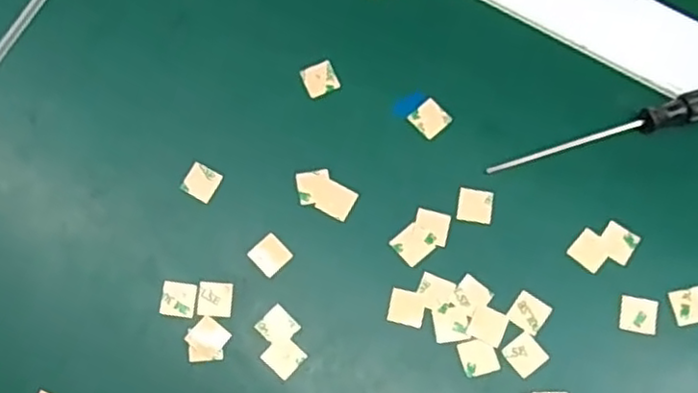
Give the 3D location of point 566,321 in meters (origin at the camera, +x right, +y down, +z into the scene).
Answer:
(0.095, 0.057, 0.307)

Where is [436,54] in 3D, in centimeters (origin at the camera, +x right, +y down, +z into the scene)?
(4.0, -6.7, 34.1)

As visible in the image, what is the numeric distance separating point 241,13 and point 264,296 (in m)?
0.143

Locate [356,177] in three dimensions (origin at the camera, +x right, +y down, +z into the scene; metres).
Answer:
(0.002, -0.008, 0.318)

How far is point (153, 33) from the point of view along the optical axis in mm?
330

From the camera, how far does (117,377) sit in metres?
0.280

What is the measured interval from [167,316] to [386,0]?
0.618ft

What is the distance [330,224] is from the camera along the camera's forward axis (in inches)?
12.25

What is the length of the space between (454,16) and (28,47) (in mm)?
209

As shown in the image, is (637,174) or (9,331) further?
(637,174)

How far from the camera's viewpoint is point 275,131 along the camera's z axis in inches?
12.74

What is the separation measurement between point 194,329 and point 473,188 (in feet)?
0.471

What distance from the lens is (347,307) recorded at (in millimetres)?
300

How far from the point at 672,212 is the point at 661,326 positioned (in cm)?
5.2

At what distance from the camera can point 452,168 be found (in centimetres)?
32.3

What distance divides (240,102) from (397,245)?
103 millimetres

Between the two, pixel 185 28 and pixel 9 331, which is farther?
pixel 185 28

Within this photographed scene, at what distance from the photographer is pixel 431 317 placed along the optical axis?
30.1 cm

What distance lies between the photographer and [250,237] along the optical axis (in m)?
0.305

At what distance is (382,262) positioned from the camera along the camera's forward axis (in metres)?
0.307
